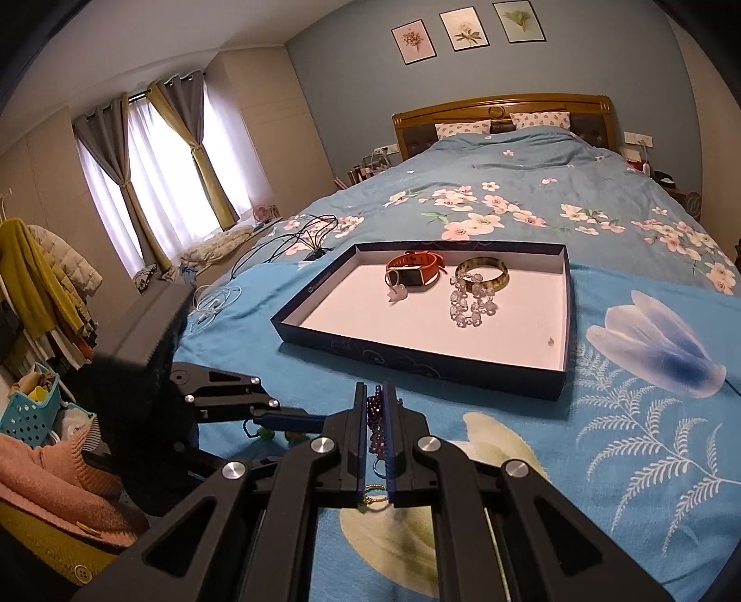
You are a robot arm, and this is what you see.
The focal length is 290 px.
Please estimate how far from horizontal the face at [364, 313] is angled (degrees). 0
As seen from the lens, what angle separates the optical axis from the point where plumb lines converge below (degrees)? 59
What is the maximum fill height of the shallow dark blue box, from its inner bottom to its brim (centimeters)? 2.8
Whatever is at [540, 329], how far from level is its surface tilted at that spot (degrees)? 1
